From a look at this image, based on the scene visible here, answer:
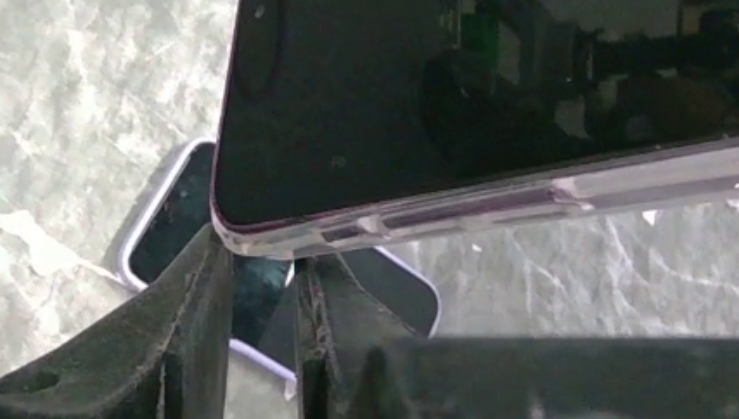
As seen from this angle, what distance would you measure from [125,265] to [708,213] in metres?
0.380

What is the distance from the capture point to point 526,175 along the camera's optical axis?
0.303 ft

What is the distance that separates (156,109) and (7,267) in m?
0.094

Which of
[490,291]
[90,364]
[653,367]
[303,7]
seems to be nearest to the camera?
[653,367]

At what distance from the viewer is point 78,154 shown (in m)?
0.314

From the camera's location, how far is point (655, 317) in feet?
1.553

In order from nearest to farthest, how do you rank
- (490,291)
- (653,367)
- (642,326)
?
(653,367) → (490,291) → (642,326)

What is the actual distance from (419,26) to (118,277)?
0.246m

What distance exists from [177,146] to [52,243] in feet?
0.229

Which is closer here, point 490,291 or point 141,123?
point 141,123

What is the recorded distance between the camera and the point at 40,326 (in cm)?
30.0

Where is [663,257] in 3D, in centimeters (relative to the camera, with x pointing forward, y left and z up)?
(48.4, -17.9, -2.8)

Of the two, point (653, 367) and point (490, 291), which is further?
point (490, 291)

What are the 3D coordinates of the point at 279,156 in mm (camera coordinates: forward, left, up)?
(119, 15, 8)

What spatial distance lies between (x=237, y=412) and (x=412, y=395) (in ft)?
1.049

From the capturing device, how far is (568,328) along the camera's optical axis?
438 mm

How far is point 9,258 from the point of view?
0.971 ft

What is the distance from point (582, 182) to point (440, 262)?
313 mm

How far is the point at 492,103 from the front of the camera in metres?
0.097

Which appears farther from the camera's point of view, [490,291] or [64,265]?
[490,291]

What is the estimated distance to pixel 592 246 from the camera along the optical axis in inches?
17.93

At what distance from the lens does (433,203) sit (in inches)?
3.95

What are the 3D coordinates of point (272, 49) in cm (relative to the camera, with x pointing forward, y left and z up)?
(12.7, 1.7, 2.7)
